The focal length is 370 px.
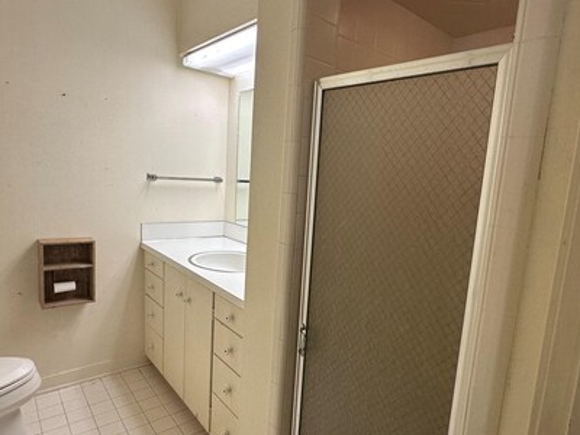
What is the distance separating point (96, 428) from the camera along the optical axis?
1987 millimetres

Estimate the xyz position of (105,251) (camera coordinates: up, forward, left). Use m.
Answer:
(-0.21, 2.34, 1.10)

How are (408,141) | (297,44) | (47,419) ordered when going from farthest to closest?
(47,419) → (297,44) → (408,141)

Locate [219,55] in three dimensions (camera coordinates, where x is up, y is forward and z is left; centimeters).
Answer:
(96, 228, 40)

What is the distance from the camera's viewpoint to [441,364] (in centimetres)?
74

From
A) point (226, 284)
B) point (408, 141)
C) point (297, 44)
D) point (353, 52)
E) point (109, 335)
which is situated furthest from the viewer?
point (109, 335)

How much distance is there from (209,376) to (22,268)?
1233mm

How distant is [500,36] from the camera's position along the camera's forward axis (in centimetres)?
155

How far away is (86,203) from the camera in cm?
226

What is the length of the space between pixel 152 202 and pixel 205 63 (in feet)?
3.09

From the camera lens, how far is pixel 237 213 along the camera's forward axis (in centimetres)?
267

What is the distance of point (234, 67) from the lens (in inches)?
96.7

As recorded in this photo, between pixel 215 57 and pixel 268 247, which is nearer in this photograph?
pixel 268 247

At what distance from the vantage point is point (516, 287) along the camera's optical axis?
0.55 metres

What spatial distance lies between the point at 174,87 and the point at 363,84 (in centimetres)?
182

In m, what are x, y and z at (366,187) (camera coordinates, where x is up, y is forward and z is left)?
(0.07, 0.91, -0.20)

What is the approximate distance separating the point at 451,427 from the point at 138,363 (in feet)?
7.86

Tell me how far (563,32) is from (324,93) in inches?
24.2

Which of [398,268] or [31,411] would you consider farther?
[31,411]

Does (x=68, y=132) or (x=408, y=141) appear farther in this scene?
(x=68, y=132)

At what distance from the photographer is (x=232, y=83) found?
2608mm

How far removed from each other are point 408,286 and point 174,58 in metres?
2.18

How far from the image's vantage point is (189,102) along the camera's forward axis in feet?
8.17
